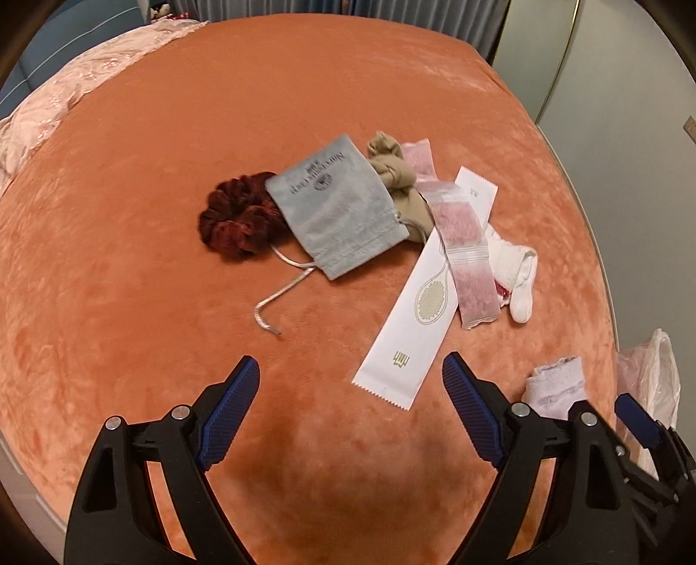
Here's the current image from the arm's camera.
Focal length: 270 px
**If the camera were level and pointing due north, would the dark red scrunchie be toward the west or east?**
west

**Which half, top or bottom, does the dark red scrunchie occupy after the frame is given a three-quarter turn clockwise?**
bottom

